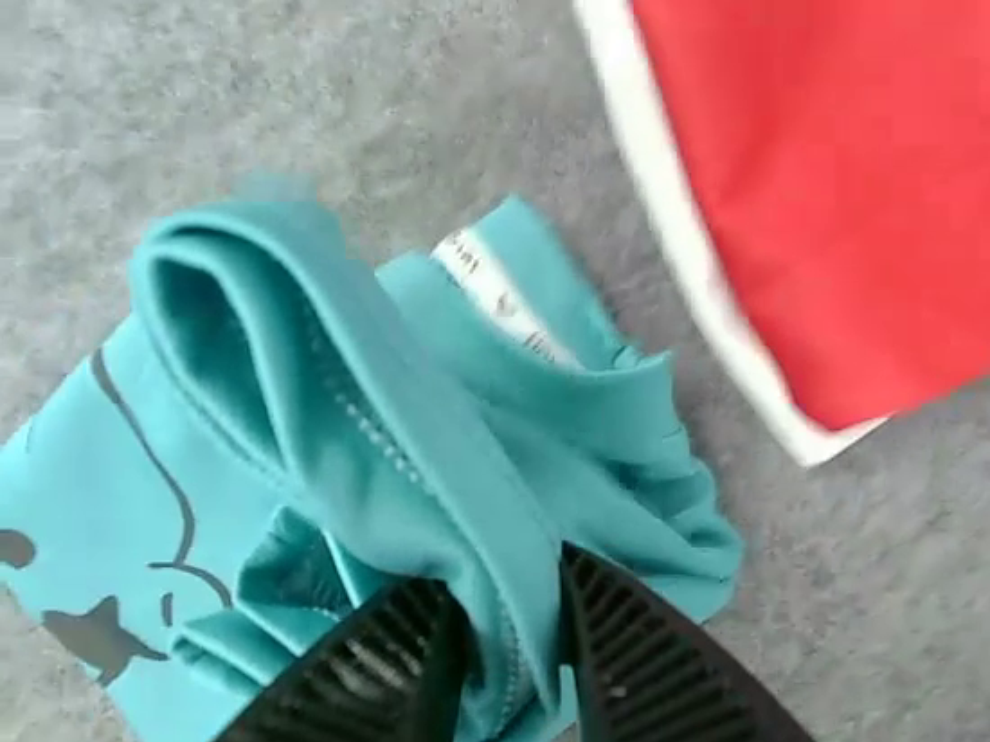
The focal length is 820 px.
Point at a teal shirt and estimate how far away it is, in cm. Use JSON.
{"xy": [344, 416], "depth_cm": 11.8}
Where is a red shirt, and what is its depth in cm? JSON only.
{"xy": [882, 179], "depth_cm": 20.3}
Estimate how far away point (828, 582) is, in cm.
23.7
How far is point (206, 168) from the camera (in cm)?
21.2
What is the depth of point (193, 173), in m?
0.211
